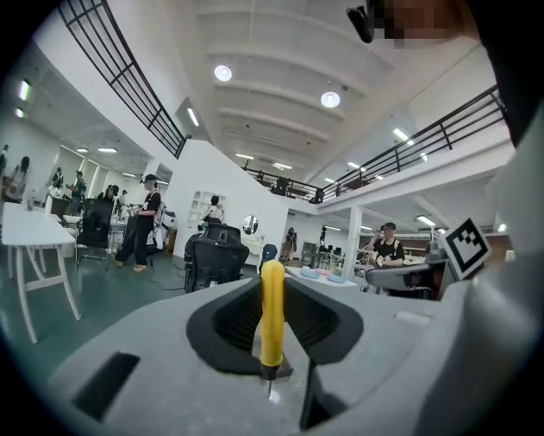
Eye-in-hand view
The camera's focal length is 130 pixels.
**Question:** What's the range from the camera to the screwdriver at (272, 312)? No need to be exact.
**Answer:** About 9 cm.

**Question:** Has point (167, 142) got more than 700 cm of space between it and the camera?
**Answer:** no

**Question:** So which is further, point (297, 116) or point (176, 199)?
**Answer:** Point (297, 116) is further.

**Question:** Not the pixel distance, the real one: how far is point (231, 219) from the screwdriver at (272, 312)? No need to be exact.
**Answer:** About 381 cm.

**Question:** Looking at this photo, what's the depth of point (347, 128)? No need to be exact.
**Answer:** It's 429 cm away.

**Question:** What's the length of the vector from point (319, 101) to point (253, 205)? No need to be exact.
**Answer:** Around 482 cm, point to point.

